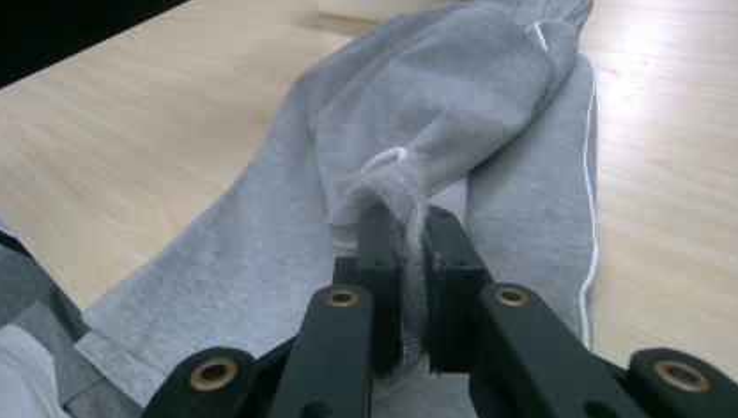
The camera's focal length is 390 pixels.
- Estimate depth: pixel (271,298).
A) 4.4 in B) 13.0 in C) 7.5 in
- C
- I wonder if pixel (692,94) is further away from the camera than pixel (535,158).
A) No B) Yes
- B
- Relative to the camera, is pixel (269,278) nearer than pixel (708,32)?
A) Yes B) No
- A
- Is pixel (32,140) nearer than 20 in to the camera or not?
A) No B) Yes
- B
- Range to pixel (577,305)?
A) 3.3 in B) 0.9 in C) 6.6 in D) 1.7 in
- C
